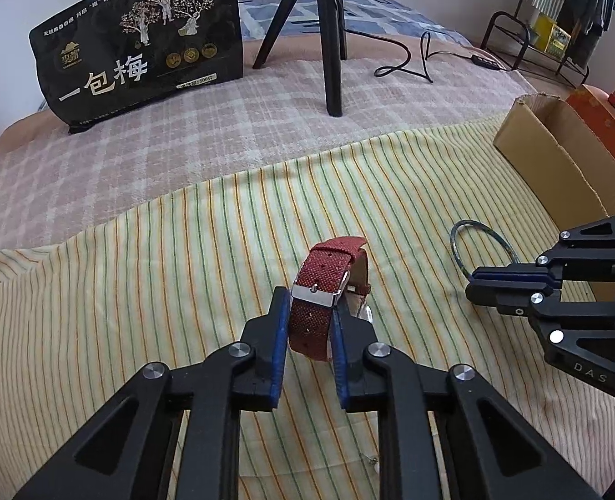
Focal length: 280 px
> What's the depth of point (198, 194) in this frame?
Somewhere near 7 inches.
> Which is at a greater distance from the camera, point (407, 306) or point (315, 418)?
Point (407, 306) is deeper.
> How far away from the viewer does point (377, 371) sit?
Roughly 3 inches from the viewpoint.
> From this vantage point, how far off is point (456, 301)?
It's roughly 6 inches from the lens.
> What's the length of the vector from point (377, 371) to point (517, 322)?
~6 inches
> I want to know how far point (395, 74) is from the camera.
11 inches.
> What distance separates point (517, 322) from the camera?
About 6 inches.
